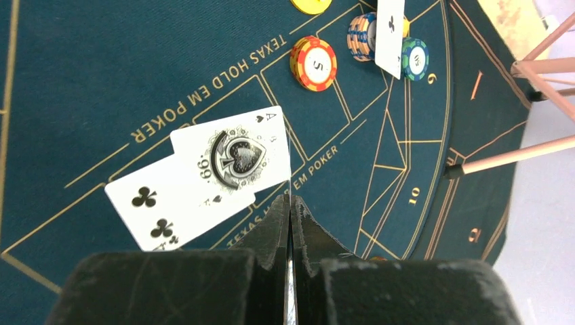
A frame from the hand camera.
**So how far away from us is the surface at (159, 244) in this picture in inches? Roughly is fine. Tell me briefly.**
The depth of the surface at (159, 244) is 8 in.

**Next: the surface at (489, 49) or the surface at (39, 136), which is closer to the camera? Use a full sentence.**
Of the surface at (489, 49) and the surface at (39, 136), the camera is closer to the surface at (39, 136).

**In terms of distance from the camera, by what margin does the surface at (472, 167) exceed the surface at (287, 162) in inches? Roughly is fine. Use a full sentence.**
With the surface at (287, 162) set to zero depth, the surface at (472, 167) sits at 5 in.

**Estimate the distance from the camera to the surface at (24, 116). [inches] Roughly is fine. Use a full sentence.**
The camera sees the surface at (24, 116) at a depth of 6 in.

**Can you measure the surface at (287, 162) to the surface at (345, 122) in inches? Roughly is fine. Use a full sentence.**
As the crow flies, the surface at (287, 162) to the surface at (345, 122) is 3 in.

